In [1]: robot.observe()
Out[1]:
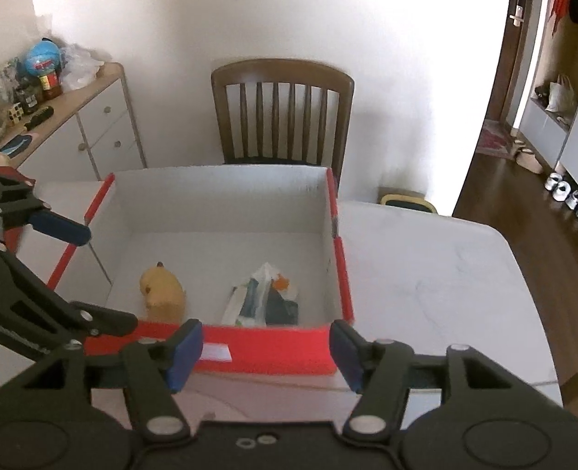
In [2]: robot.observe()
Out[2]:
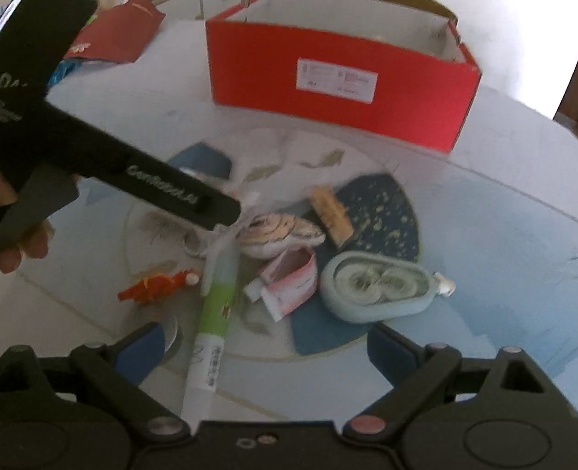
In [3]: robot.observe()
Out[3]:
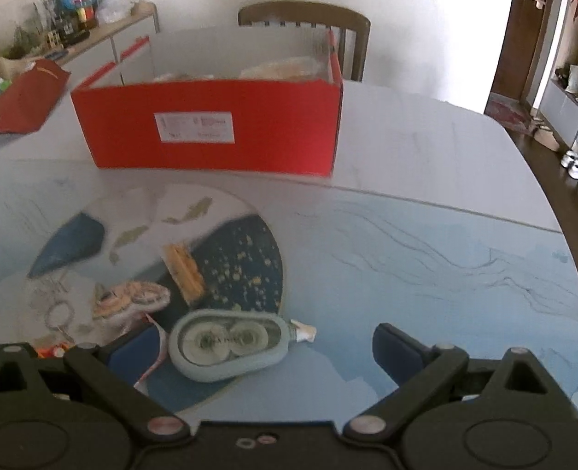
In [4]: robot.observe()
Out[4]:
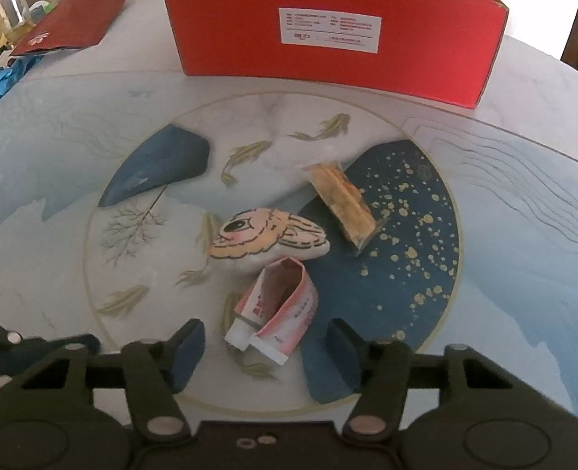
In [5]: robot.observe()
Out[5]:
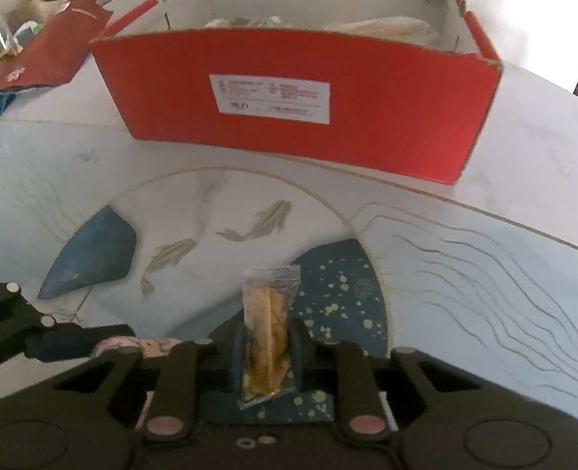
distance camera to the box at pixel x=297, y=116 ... 22 centimetres
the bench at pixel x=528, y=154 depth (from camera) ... 25 centimetres
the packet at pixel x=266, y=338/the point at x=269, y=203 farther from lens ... the point at x=269, y=203
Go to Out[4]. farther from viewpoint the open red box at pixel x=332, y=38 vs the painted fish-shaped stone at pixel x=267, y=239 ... the open red box
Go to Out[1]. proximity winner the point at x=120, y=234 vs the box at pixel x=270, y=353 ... the box at pixel x=270, y=353
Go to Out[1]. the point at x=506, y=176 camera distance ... 196 centimetres
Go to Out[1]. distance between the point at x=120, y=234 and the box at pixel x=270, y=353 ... 27 centimetres
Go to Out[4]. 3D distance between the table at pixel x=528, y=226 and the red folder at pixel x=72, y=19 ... 63 centimetres
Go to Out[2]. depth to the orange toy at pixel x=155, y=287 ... 20 centimetres
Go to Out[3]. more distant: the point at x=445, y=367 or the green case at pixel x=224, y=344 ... the green case at pixel x=224, y=344
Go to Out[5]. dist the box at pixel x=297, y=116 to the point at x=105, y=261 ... 16 centimetres
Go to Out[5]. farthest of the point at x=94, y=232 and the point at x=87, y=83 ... the point at x=87, y=83
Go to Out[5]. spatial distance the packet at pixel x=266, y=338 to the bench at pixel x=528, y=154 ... 28 centimetres
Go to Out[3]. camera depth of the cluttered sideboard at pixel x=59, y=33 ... 80 centimetres
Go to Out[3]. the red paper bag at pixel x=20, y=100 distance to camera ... 45 centimetres
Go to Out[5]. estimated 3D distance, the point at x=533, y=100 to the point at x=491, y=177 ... 17 centimetres
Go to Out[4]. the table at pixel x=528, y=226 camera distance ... 19 centimetres
